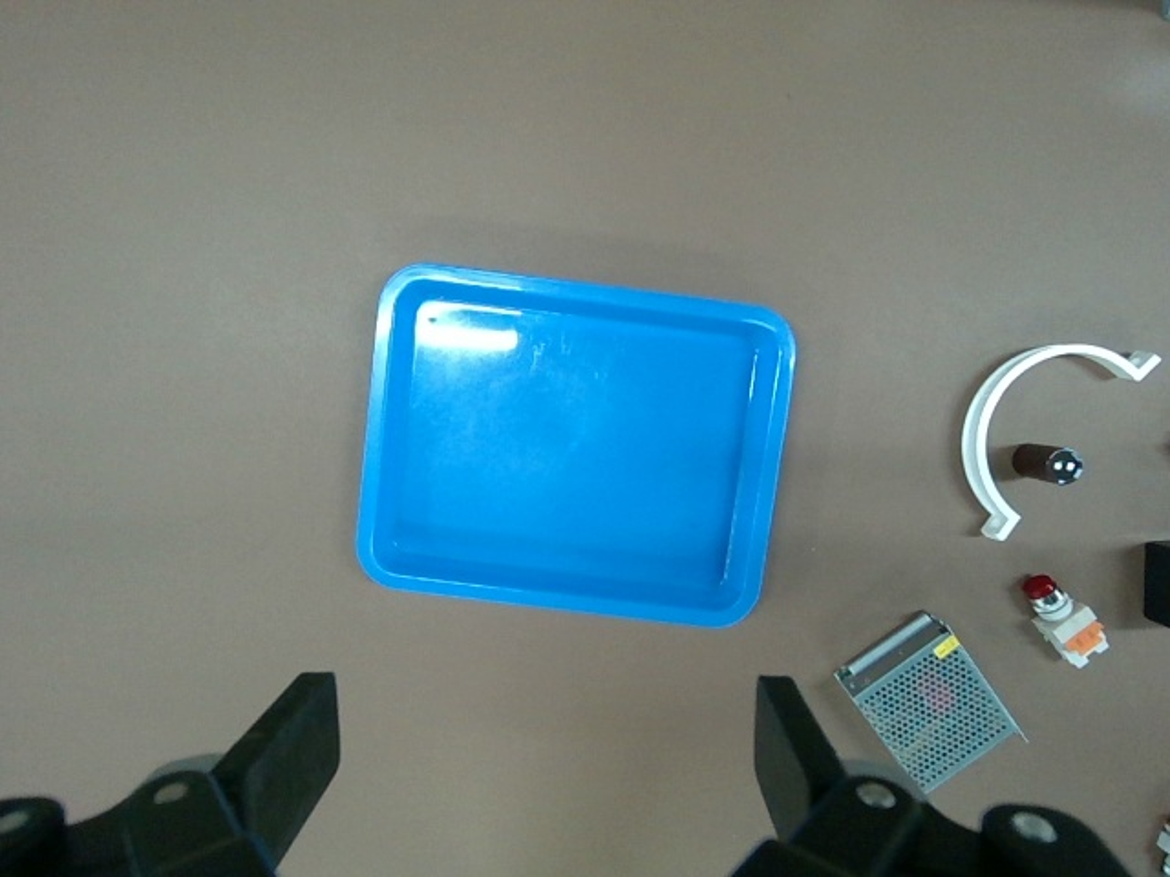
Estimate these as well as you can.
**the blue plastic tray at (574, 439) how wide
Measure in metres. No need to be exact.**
About 0.33 m, judging by the image.

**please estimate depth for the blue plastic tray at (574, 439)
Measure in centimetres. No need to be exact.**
Maybe 60 cm.

